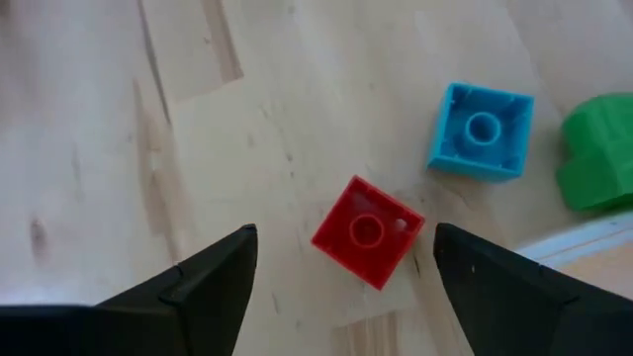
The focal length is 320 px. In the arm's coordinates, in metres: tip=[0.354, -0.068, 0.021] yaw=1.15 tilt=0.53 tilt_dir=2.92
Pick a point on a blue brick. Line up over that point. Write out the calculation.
Blue brick: pixel (482, 132)
Spot straight below the gripper: (350, 237)
Offset right in the picture ≈ 0.052 m
Offset up in the picture ≈ 0.041 m
Picture right, in the arm's axes = (cos(yaw), sin(yaw)) = (cos(1.15), sin(1.15)) = (0.408, 0.913)
Picture up, in the arm's axes = (-sin(yaw), cos(yaw)) = (-0.913, 0.408)
Move = offset right × picture right + offset up × picture up = 0.052 × (0.408, 0.913) + 0.041 × (-0.913, 0.408) = (-0.016, 0.064) m
New position = tip + move = (0.354, -0.068) + (-0.016, 0.064) = (0.338, -0.004) m
Distance to move = √((-0.016)² + 0.064²) = 0.066 m
Already lined up (within 0.02 m)? 0.066 ≥ 0.02, so no
